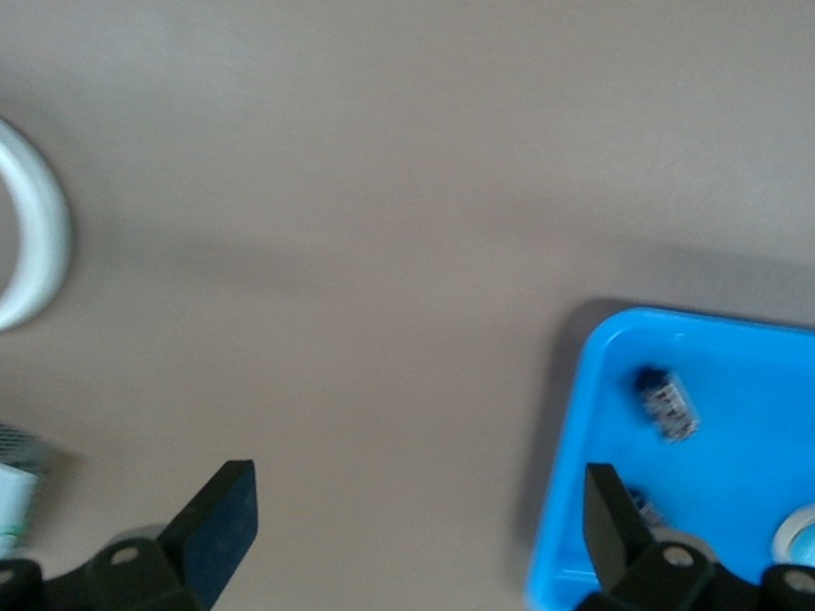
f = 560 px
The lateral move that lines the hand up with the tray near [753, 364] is 23.4 centimetres right.
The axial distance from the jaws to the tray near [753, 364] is 24.9 centimetres.
